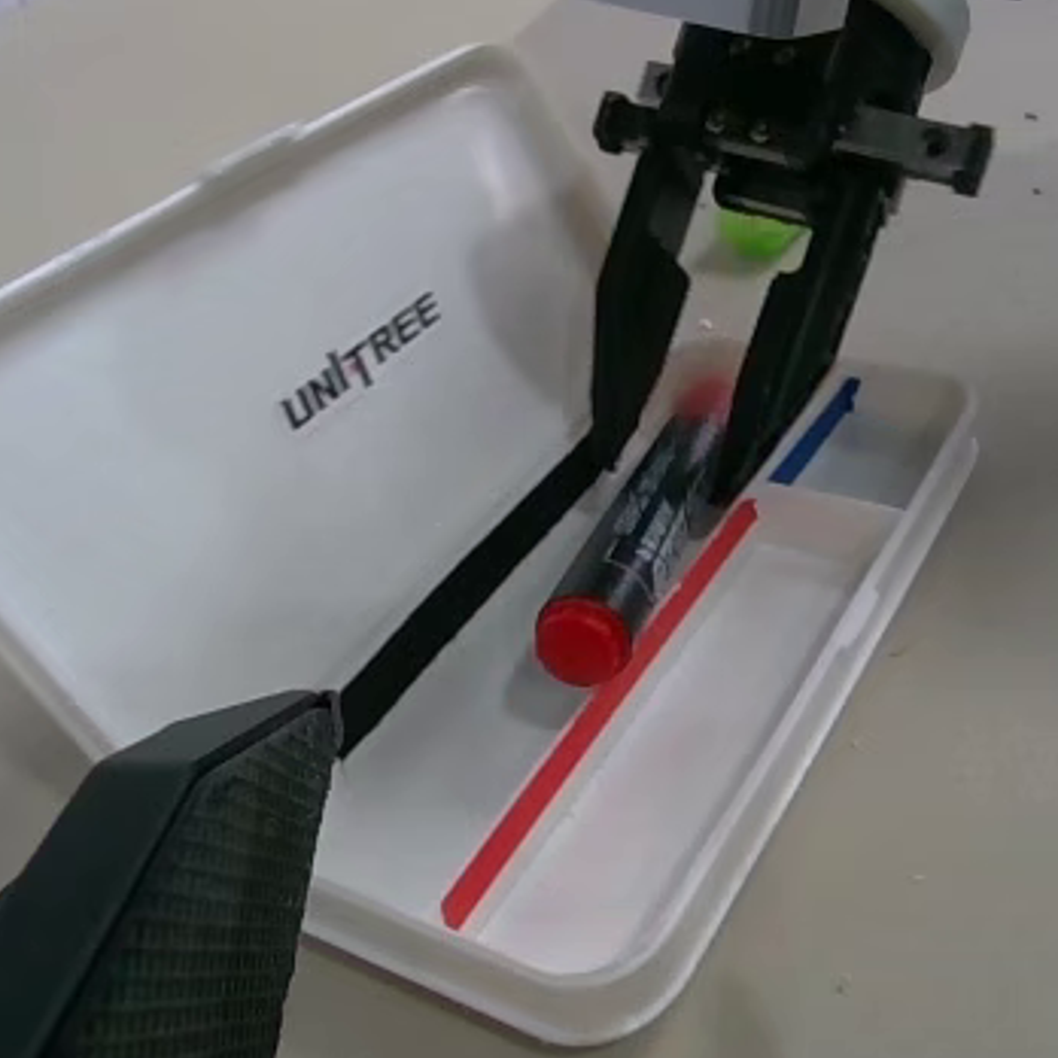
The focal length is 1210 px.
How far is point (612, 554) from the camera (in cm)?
26.3
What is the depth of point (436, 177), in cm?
27.6
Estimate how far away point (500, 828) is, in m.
0.23
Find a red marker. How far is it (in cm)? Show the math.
Location: (636, 530)
Edge pixels: (609, 509), (683, 552)
Size in the image = √((683 - 609)² + (552 - 509)²) = 86 px
True size ≈ 1.9 cm
Distance from the camera = focal length · true size / size in the image = 1210 · 1.9 / 86 = 26.7 cm
